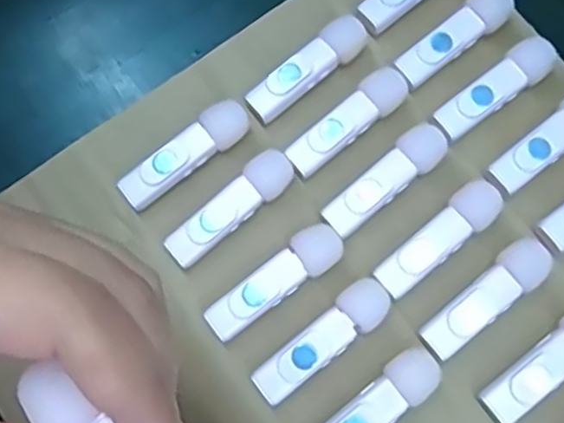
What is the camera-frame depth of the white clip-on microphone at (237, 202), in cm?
29.8
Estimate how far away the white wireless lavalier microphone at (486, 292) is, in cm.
28.6
